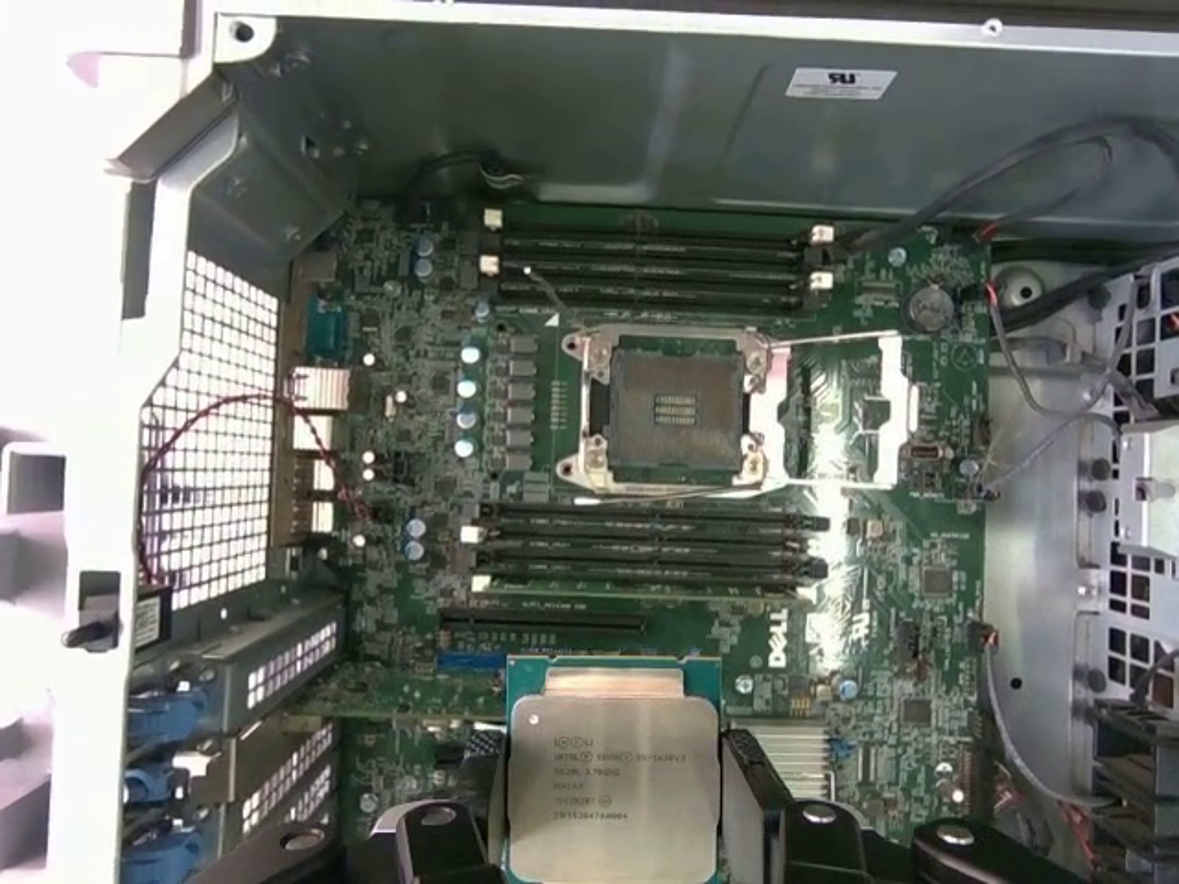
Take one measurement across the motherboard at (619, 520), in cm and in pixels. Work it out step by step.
Actual span ≈ 29.9 cm
Endpoints: (308, 519), (982, 522)
Span in pixels = √((982 - 308)² + (522 - 519)²) = 674 px
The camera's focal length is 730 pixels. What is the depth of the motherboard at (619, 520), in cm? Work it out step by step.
Distance from the camera = focal length × actual span / span in pixels = 730 × 29.9 / 674 = 32.4 cm
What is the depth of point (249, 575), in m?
0.273
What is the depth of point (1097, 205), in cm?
30.4
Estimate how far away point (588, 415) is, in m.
0.324
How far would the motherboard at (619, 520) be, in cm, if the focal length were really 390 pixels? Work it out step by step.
Distance from the camera = focal length × actual span / span in pixels = 390 × 29.9 / 674 = 17.3 cm
